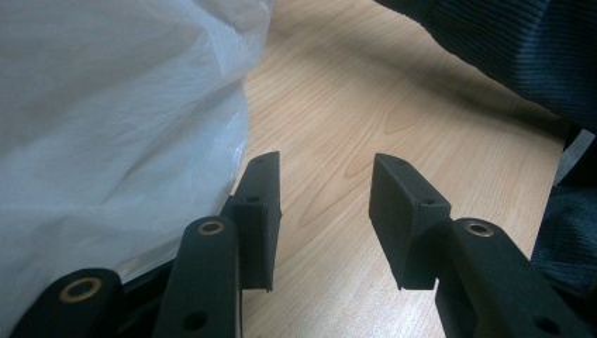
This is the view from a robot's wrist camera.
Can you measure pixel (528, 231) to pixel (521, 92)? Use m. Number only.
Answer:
0.112
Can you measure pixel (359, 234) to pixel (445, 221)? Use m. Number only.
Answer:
0.116
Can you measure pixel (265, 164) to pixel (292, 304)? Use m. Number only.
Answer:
0.093
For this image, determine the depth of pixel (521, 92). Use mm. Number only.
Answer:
244
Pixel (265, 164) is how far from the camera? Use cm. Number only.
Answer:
9.9
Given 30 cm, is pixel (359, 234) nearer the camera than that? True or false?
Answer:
True
